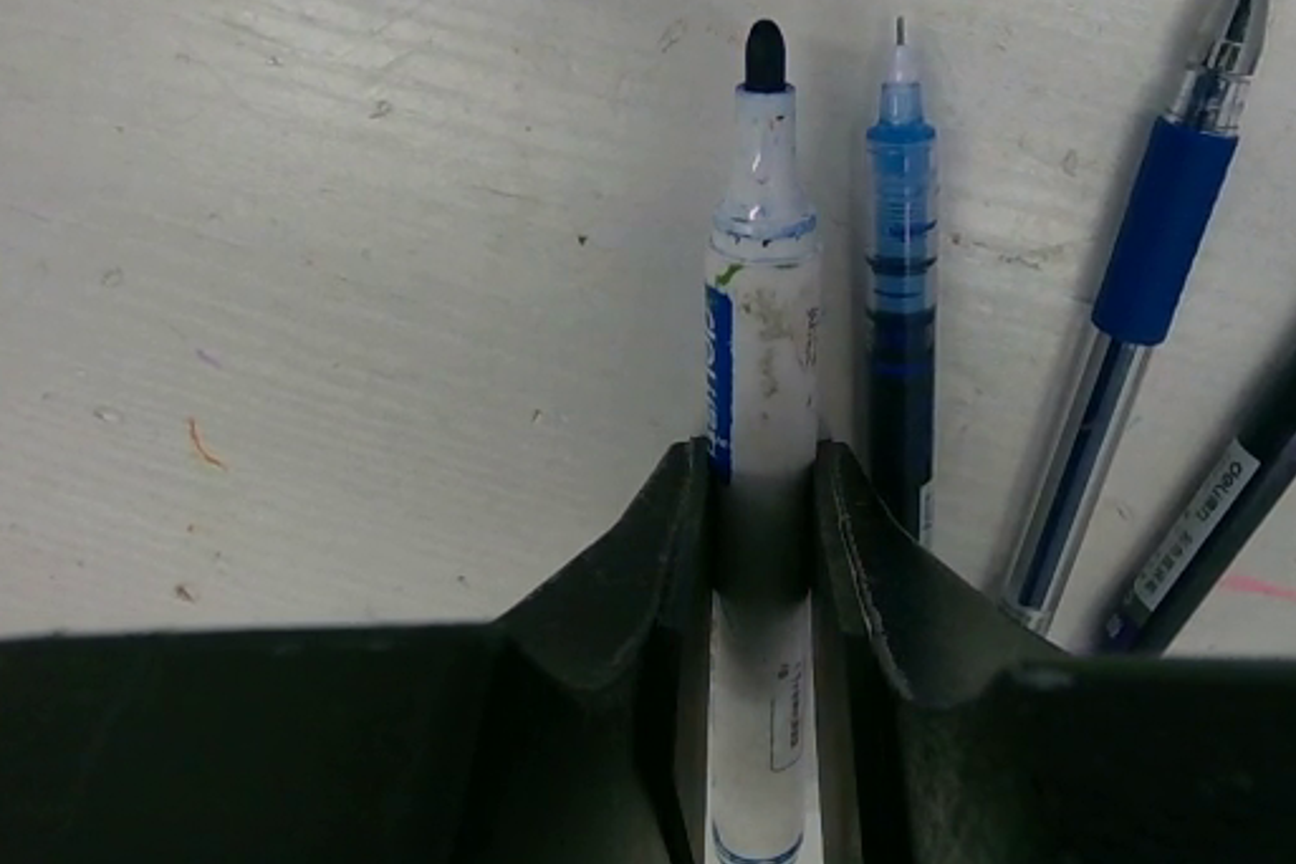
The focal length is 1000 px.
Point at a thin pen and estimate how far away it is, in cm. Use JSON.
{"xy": [1186, 160], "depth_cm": 12.5}
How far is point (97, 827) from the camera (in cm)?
3.0
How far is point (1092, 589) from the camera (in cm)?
16.0
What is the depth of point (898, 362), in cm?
14.0
